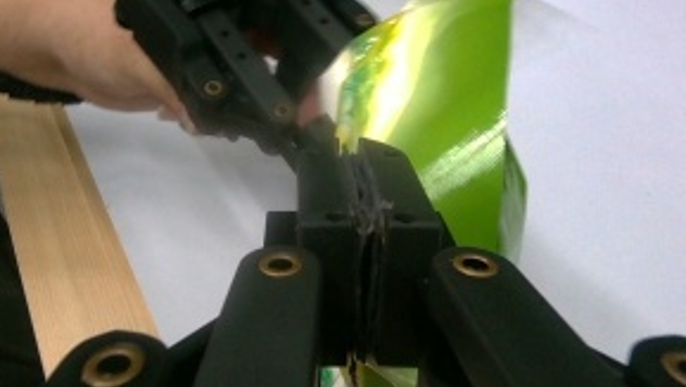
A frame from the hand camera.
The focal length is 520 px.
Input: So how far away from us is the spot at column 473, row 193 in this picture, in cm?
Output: 12.4 cm
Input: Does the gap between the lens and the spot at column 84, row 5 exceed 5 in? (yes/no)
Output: yes
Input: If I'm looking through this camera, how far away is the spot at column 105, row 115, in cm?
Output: 36.0 cm
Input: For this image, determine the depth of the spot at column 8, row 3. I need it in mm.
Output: 229 mm
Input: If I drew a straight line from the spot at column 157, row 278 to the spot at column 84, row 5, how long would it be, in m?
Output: 0.143 m
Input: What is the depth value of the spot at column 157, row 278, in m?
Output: 0.273 m
